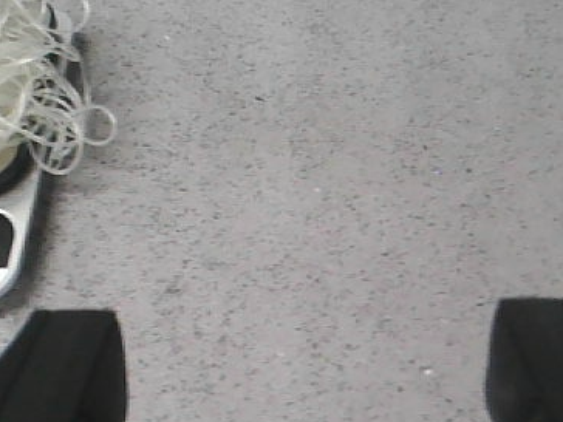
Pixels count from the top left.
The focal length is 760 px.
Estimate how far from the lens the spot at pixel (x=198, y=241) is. Close to 387 mm.
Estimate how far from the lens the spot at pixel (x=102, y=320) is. Close to 106 mm.
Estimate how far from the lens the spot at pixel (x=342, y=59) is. Close to 468 mm.
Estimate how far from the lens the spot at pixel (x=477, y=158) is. Close to 419 mm.
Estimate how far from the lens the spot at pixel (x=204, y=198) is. Close to 403 mm.
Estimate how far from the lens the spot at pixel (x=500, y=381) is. Close to 105 mm.
